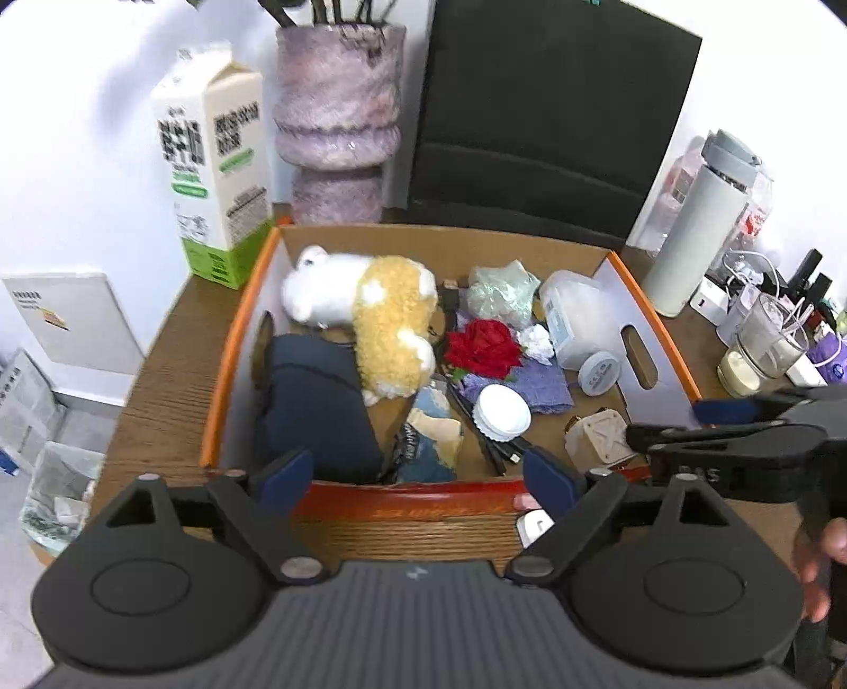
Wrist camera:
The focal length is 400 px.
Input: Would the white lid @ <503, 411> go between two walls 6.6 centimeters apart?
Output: yes
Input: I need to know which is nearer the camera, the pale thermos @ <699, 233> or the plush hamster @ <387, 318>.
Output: the plush hamster
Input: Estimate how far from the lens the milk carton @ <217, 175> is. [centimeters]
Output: 26.5 centimeters
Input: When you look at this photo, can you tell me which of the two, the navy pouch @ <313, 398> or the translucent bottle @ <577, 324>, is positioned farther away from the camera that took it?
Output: the translucent bottle
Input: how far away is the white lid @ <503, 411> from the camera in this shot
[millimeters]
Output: 273 millimeters
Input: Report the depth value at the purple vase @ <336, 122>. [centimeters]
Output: 30.3 centimeters
